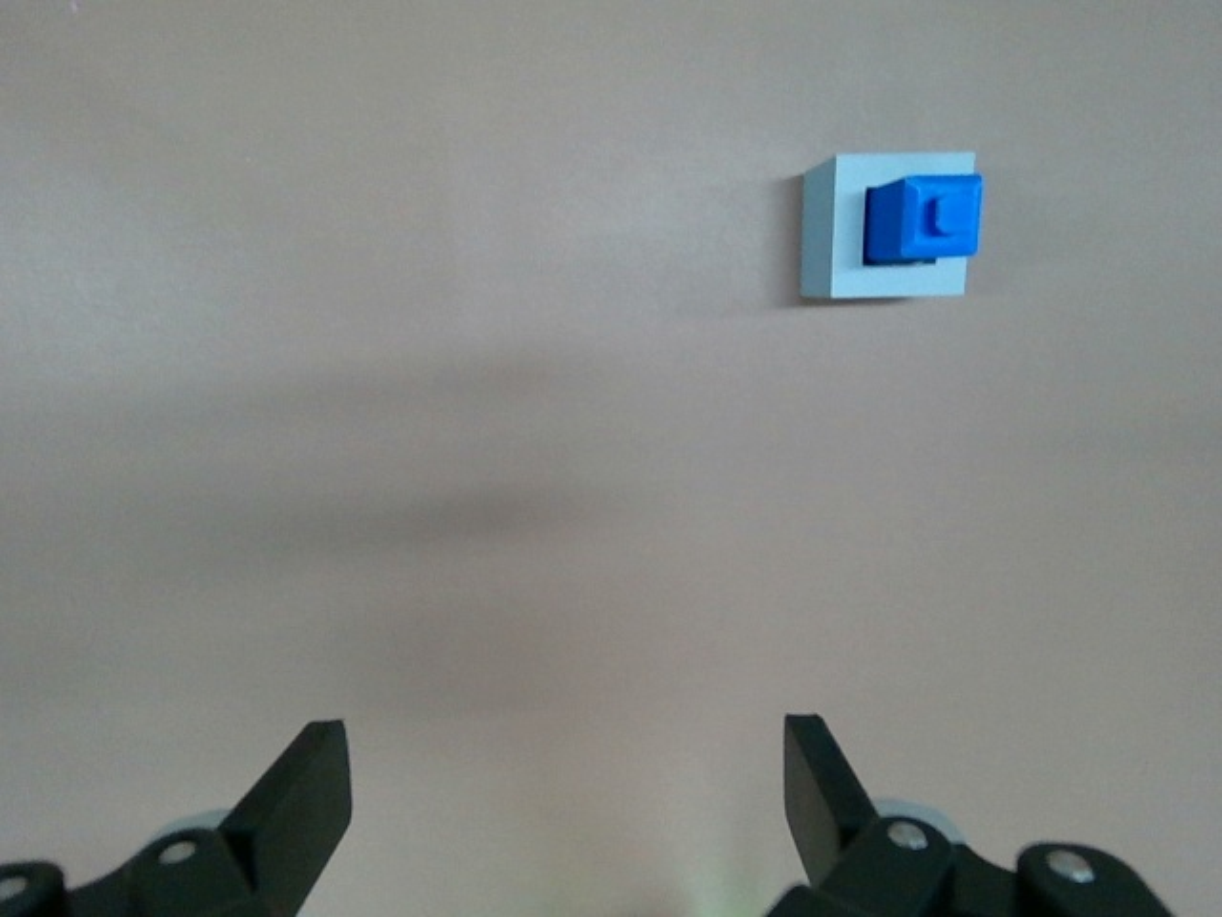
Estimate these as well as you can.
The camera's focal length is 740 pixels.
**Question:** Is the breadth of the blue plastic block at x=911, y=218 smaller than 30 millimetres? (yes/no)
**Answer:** no

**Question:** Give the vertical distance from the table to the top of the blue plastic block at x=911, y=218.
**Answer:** about 129 millimetres

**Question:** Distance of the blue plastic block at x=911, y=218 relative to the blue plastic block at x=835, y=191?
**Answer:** about 62 millimetres

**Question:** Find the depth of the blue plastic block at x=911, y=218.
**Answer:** about 435 millimetres

